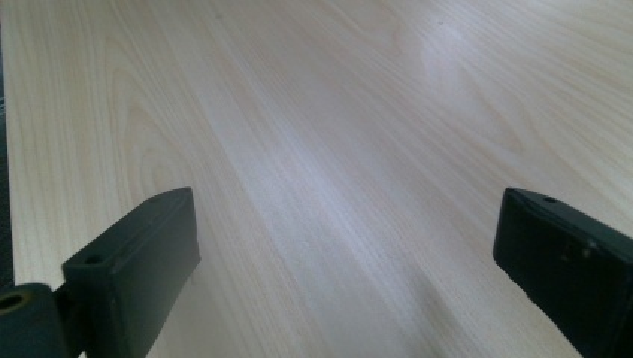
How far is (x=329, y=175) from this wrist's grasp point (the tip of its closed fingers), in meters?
0.049

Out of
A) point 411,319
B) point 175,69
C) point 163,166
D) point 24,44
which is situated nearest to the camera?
point 411,319

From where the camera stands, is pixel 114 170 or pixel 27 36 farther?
pixel 27 36

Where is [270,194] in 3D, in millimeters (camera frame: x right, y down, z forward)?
(-22, 8, 157)

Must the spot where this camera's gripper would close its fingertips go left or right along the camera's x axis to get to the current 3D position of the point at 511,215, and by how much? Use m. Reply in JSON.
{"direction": "right", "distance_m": 0.044}

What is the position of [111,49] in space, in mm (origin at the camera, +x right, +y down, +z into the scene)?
(-144, -91, 227)

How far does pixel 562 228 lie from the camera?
0.234 feet

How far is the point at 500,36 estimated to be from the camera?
212 millimetres

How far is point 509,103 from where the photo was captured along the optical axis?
0.180m

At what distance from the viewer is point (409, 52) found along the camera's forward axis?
20.8cm

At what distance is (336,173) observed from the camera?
16.1 cm

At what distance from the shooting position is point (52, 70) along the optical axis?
0.218m

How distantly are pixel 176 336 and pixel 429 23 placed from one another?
0.773ft

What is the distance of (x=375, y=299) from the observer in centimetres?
12.9

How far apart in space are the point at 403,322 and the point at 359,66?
0.149 m

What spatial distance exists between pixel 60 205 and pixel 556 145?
0.251 m

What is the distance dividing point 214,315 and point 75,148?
12.8 centimetres

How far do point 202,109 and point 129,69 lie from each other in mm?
70

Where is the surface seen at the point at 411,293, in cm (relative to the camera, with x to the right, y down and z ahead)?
(3.8, 4.6, 12.9)

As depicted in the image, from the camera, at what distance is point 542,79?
18.9 cm

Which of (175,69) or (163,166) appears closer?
(163,166)

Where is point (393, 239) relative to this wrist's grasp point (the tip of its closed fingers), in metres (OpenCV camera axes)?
(0.025, 0.020, 0.029)

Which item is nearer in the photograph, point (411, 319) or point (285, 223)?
point (411, 319)

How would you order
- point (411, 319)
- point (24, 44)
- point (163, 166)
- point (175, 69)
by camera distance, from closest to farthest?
point (411, 319) < point (163, 166) < point (175, 69) < point (24, 44)

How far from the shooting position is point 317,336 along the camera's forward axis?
123 millimetres

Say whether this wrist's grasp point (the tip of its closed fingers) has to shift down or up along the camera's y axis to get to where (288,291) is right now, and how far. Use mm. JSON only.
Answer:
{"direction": "down", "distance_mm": 40}

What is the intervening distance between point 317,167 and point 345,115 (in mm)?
38
